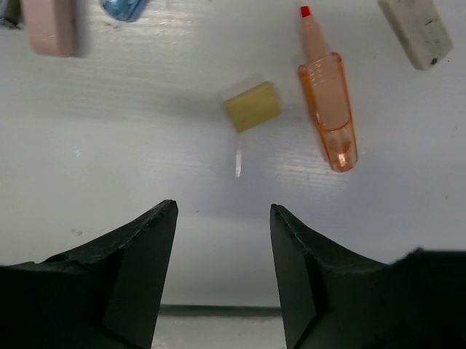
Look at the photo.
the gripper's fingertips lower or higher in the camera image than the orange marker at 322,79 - lower
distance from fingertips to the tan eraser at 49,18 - 0.134 m
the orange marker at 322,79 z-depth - 0.179 m
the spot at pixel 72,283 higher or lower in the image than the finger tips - lower
